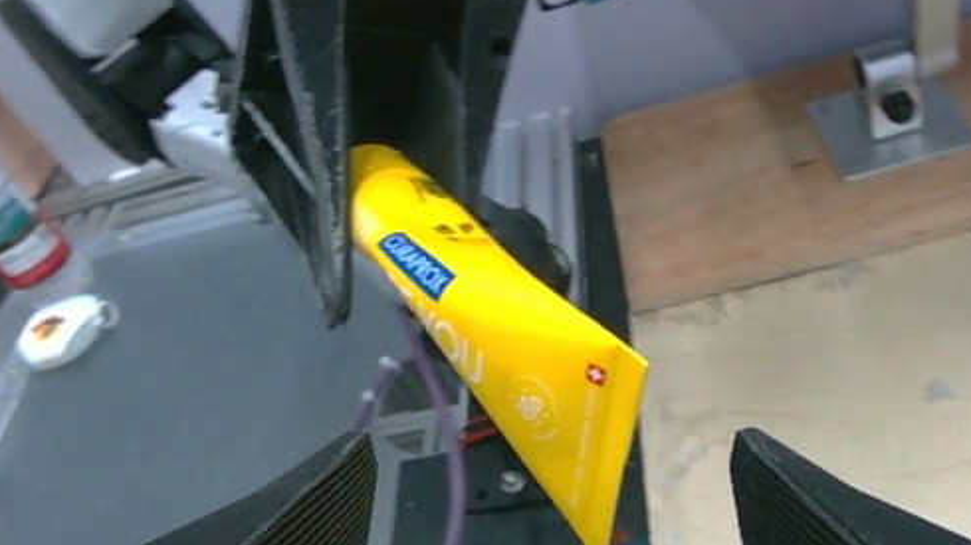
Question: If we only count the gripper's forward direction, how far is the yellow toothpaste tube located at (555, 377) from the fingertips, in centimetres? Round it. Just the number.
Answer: 2

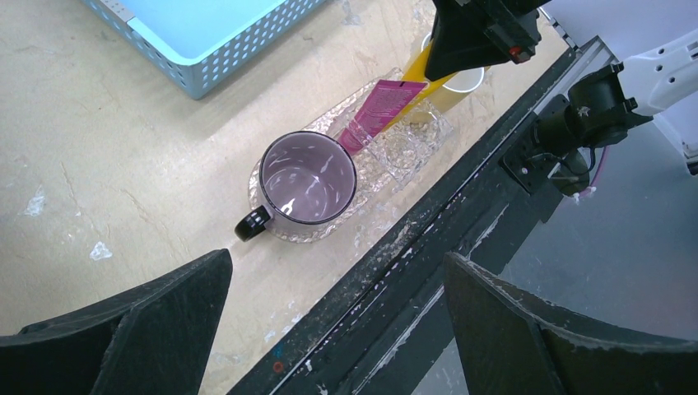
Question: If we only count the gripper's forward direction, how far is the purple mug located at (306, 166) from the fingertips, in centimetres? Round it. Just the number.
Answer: 20

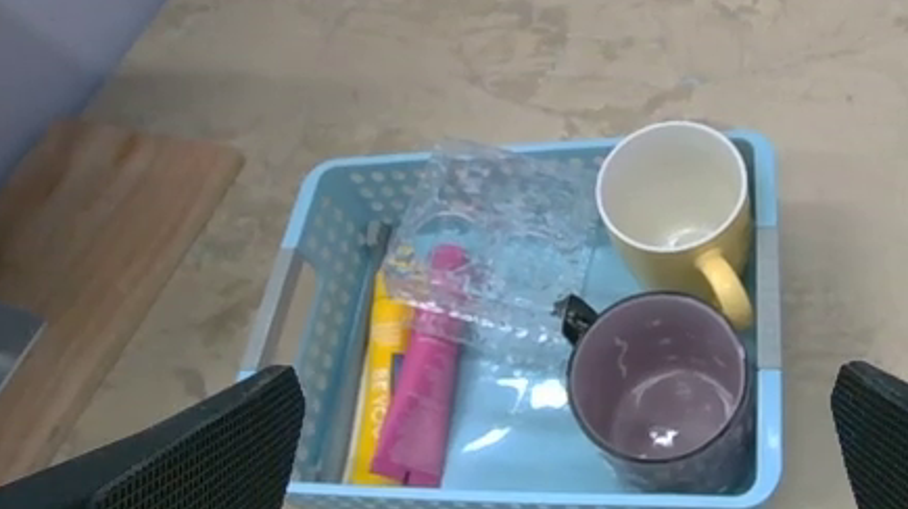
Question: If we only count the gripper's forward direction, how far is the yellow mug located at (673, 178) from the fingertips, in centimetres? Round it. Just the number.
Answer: 29

